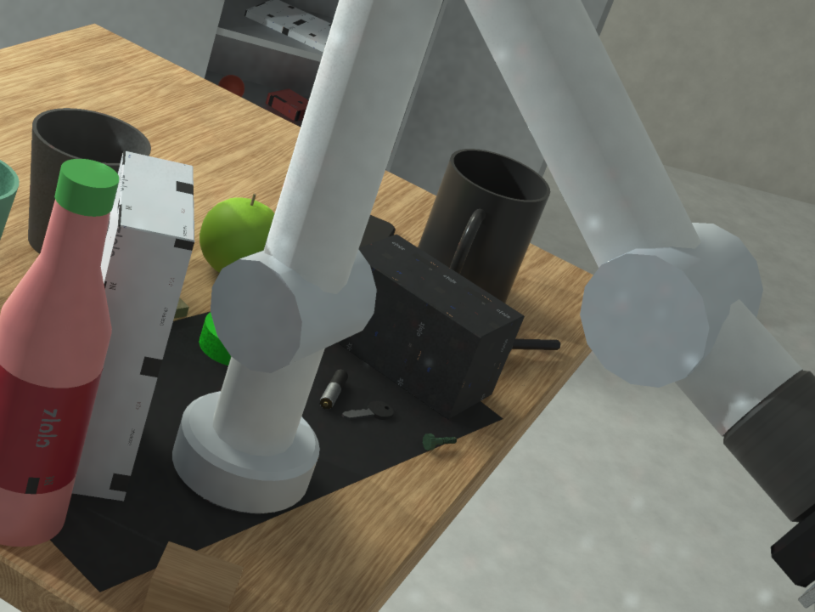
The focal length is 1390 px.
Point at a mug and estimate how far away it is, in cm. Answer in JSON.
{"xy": [485, 218], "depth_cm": 116.9}
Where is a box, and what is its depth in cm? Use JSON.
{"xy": [137, 312], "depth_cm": 79.1}
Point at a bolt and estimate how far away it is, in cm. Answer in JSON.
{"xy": [433, 441], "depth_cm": 100.8}
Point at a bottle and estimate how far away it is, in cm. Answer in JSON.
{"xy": [53, 357], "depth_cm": 73.6}
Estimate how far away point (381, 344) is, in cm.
107.5
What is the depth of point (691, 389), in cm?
71.3
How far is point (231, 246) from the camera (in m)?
1.10
